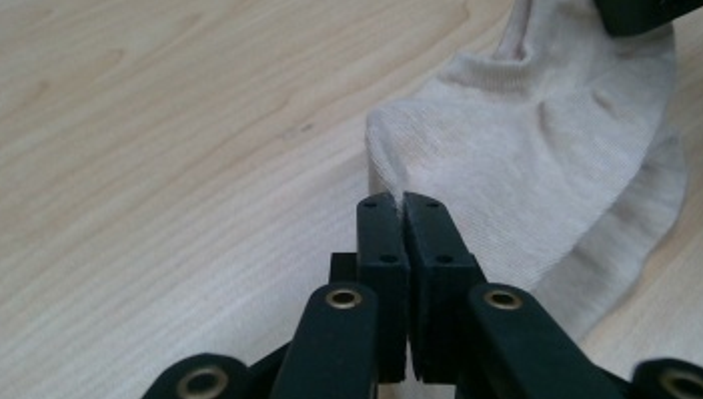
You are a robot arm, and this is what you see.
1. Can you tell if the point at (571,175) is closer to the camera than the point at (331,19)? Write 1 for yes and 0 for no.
1
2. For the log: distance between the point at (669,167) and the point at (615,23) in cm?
8 centimetres
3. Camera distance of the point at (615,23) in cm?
16 centimetres
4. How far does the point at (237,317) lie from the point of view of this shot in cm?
16 centimetres
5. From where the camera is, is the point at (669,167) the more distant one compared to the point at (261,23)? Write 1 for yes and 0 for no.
0
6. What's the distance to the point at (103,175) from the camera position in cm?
20 centimetres
